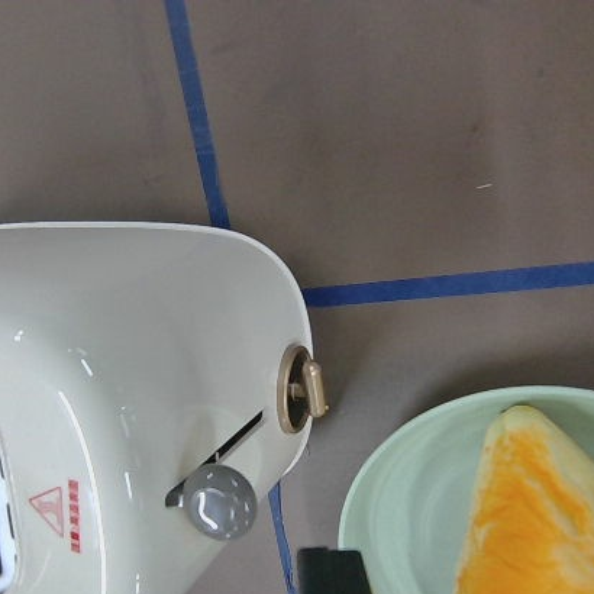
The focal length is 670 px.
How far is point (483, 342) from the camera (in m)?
0.31
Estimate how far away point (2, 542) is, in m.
0.22
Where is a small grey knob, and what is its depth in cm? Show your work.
Pixel: (220, 503)
Opposite edges: (220, 464), (220, 539)
Size in pixels = 539 - 464 = 75 px
Actual size ≈ 2.3 cm
Depth = focal length * actual size / size in pixels = 670 * 2.3 / 75 = 20.5 cm
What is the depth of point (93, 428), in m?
0.19
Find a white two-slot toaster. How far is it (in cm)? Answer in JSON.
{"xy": [129, 358], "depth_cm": 19.7}
